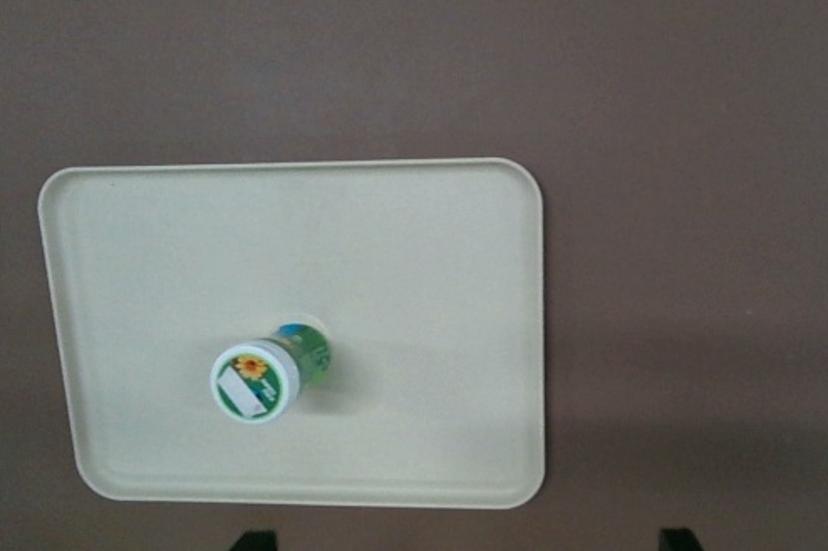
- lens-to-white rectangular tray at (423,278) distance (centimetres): 49
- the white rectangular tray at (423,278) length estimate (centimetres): 39
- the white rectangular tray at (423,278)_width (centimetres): 27
